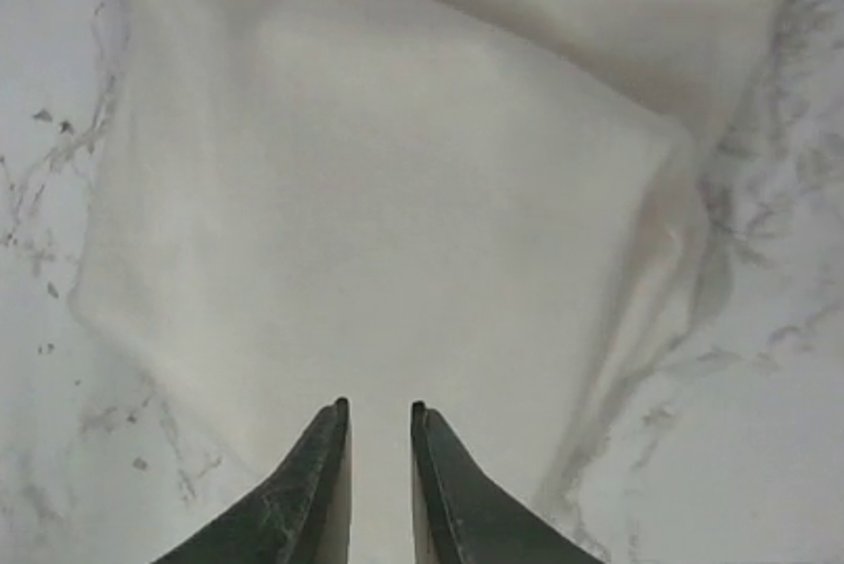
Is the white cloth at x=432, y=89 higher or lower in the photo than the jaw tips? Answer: higher
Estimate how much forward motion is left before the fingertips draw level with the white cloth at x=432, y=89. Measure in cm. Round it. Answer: 13 cm
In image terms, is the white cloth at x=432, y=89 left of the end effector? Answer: no
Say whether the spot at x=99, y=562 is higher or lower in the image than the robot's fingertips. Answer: lower
